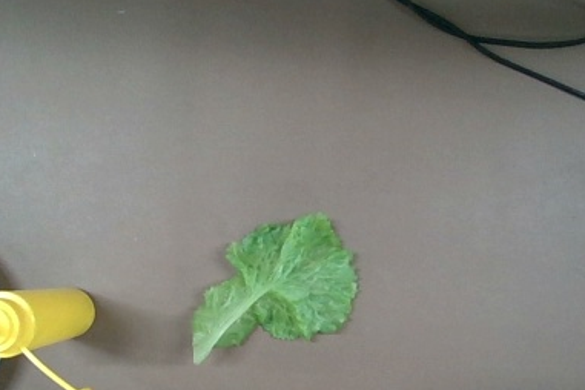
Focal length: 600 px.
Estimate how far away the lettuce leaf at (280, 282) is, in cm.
56.0
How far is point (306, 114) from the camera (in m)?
0.559
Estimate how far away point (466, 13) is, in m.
0.556
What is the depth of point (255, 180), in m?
0.560
